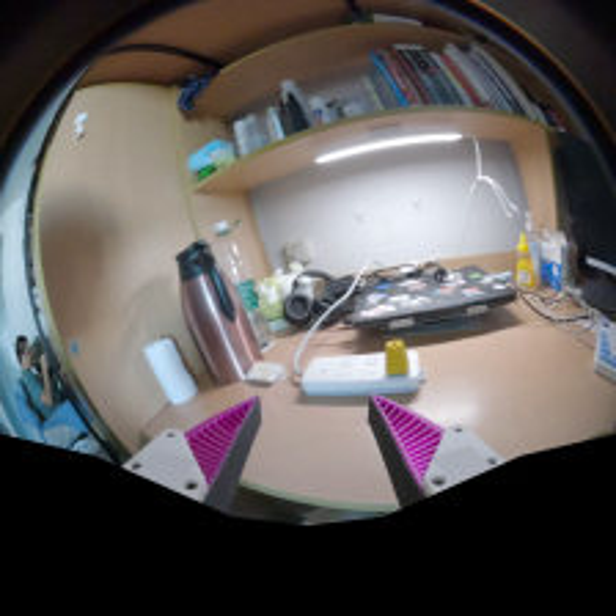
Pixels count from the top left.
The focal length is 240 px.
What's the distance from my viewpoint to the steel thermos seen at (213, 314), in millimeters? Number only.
422
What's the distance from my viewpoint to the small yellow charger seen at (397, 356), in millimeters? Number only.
297
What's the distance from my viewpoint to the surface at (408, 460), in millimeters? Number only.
79
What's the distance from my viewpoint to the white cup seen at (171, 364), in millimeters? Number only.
402
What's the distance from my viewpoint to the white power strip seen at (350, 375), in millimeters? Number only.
339
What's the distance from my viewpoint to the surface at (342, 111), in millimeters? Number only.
425
